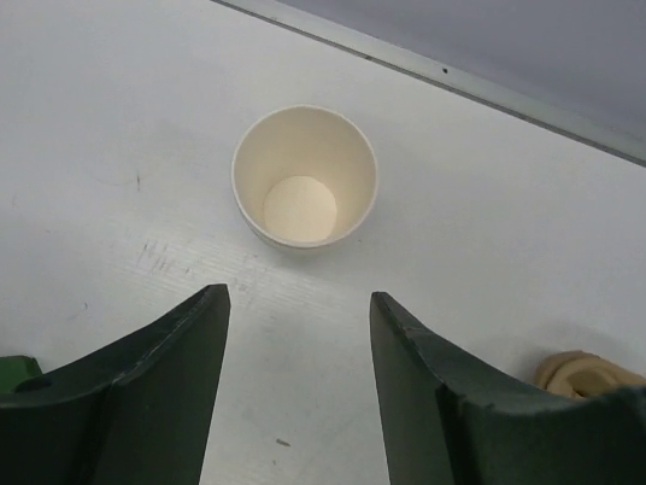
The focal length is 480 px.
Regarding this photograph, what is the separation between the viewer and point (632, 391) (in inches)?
1.35

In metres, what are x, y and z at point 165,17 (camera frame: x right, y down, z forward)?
(-0.151, -0.215, 0.447)

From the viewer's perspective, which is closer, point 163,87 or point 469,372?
point 469,372

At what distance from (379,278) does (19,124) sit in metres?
0.352

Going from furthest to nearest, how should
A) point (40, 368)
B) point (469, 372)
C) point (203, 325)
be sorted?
point (40, 368)
point (203, 325)
point (469, 372)

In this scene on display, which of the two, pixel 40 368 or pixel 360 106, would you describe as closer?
pixel 40 368

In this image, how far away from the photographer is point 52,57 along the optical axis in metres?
0.432

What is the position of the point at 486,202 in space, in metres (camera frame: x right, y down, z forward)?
(0.151, -0.038, 0.443)

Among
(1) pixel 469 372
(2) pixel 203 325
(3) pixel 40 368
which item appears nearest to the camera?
(1) pixel 469 372

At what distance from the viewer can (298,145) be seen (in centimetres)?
35.1

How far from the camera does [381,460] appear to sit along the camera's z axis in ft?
1.306

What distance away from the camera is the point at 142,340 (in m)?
0.097

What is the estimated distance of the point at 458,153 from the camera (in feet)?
1.471

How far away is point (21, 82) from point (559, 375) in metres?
0.521

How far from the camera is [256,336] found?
0.406m

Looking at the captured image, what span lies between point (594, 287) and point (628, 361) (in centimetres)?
7.1

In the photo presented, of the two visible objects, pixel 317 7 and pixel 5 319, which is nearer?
pixel 5 319

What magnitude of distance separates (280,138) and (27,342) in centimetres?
27.6

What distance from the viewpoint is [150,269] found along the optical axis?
0.407 metres

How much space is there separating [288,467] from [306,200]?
0.228 meters

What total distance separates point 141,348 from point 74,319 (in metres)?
0.353

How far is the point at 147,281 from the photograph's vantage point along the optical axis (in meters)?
0.406

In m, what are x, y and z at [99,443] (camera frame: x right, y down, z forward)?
(-0.030, 0.027, 0.063)
